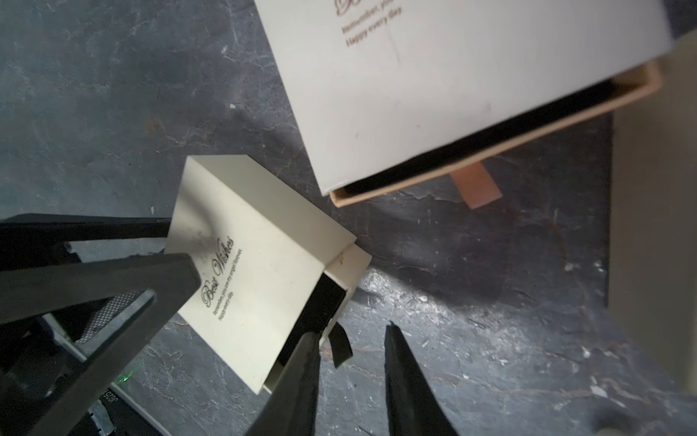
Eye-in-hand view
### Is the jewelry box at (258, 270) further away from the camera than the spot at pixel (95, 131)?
No.

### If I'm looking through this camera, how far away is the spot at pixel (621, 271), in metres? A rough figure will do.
0.09 m.

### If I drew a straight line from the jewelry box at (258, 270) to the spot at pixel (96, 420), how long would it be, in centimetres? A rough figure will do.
31 cm.

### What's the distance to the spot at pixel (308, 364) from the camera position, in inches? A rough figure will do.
3 in.

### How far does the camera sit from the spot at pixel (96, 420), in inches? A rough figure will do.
10 in.

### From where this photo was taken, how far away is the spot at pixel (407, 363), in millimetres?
76 mm.

